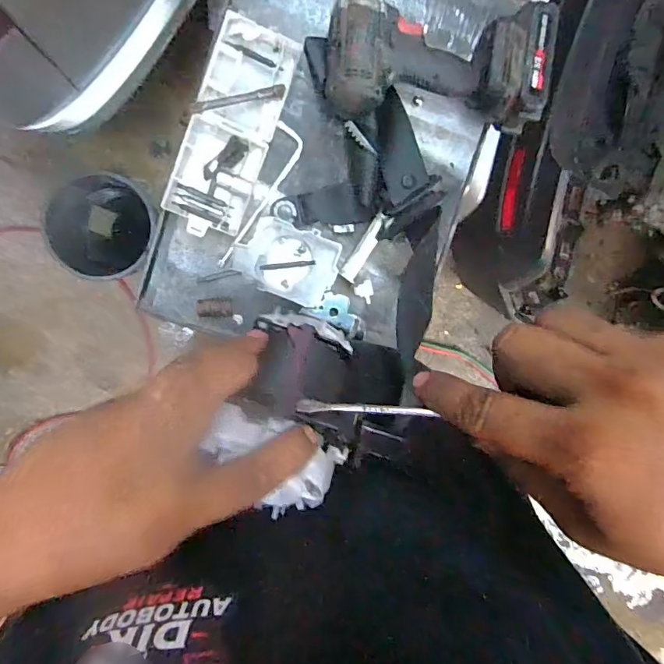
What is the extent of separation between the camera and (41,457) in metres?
0.235

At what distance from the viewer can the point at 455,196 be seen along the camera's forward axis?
1.867 feet

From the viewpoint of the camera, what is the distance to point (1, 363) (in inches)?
52.53

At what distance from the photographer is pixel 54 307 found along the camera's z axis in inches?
52.91

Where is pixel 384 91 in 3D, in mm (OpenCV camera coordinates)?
(57, -261, 512)

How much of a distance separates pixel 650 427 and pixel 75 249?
1.357 m

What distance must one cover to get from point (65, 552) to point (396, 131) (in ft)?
1.599

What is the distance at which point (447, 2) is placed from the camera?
545 millimetres

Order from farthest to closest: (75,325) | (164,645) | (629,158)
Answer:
(75,325) > (629,158) > (164,645)

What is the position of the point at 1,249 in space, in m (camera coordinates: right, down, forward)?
(-0.916, -0.228, 1.313)

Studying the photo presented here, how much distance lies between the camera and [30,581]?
0.225 meters

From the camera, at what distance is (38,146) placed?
4.091ft

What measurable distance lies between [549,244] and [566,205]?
0.289ft

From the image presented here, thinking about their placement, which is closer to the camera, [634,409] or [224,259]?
[634,409]

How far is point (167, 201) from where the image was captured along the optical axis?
20.45 inches

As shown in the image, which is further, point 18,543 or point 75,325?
point 75,325

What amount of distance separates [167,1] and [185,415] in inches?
43.29

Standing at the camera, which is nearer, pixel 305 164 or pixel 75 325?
pixel 305 164

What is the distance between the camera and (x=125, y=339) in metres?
1.397

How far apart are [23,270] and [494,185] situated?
1.267 metres

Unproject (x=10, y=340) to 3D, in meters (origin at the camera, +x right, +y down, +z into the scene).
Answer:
(-0.906, 0.025, 1.333)

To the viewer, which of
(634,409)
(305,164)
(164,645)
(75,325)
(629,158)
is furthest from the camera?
(75,325)

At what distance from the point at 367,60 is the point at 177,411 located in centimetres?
42.5
